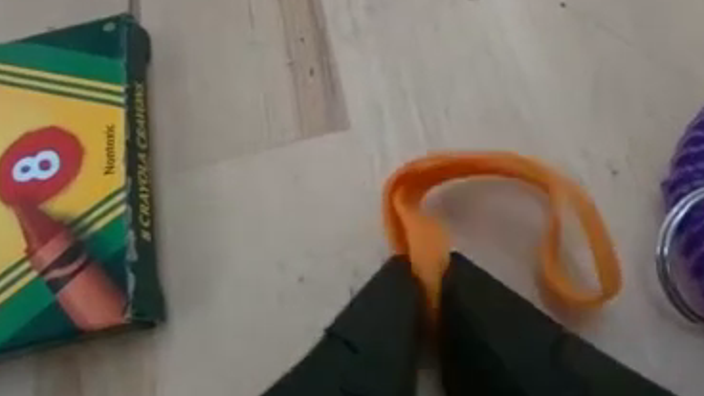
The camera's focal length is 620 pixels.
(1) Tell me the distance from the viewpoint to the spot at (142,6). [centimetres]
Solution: 15.0 centimetres from the camera.
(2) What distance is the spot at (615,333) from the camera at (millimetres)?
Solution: Maybe 104 millimetres.
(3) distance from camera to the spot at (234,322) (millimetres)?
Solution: 115 millimetres.
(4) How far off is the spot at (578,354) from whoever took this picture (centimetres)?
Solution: Close to 7.0 centimetres.
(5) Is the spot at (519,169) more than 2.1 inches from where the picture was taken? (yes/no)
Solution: yes
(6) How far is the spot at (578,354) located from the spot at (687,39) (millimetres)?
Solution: Somewhere around 87 millimetres.
